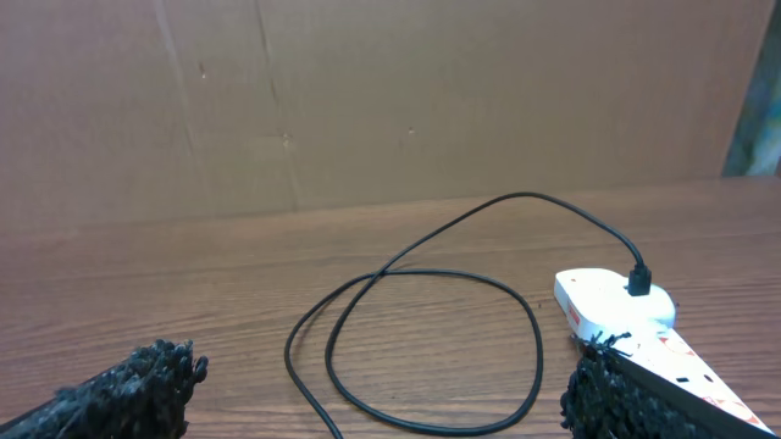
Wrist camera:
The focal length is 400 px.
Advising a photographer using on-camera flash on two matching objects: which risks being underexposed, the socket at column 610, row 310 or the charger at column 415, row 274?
the charger

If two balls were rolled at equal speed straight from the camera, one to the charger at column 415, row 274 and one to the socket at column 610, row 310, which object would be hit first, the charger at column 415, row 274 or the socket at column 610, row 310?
the socket

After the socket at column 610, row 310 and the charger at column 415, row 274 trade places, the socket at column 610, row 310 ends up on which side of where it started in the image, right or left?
left

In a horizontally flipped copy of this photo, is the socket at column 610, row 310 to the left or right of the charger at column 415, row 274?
left

